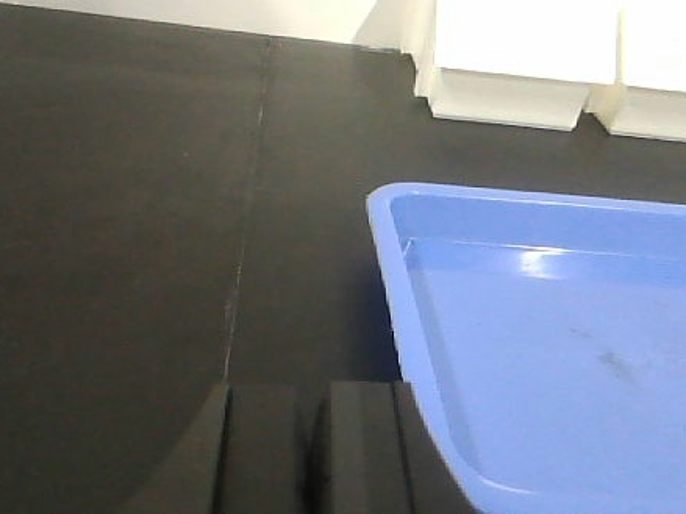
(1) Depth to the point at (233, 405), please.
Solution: It's 105 mm away.
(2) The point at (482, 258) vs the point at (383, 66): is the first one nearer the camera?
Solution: Yep
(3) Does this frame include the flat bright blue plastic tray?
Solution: Yep
